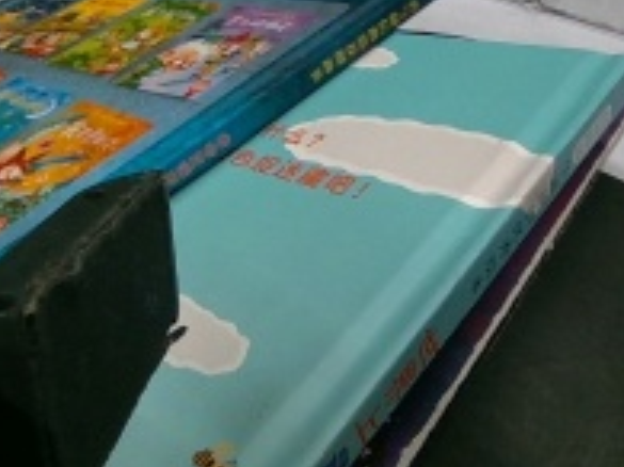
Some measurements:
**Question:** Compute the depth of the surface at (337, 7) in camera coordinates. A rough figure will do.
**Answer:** Approximately 8 inches.

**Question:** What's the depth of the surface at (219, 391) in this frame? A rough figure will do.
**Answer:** Approximately 5 inches.

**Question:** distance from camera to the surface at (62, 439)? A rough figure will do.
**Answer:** Approximately 3 inches.

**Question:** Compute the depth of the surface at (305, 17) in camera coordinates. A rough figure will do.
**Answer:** Approximately 8 inches.

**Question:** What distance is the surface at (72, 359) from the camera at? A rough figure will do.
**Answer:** Approximately 3 inches.

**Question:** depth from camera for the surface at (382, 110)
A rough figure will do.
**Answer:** Approximately 7 inches.

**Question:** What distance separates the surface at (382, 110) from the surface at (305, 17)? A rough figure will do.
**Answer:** Approximately 2 inches.

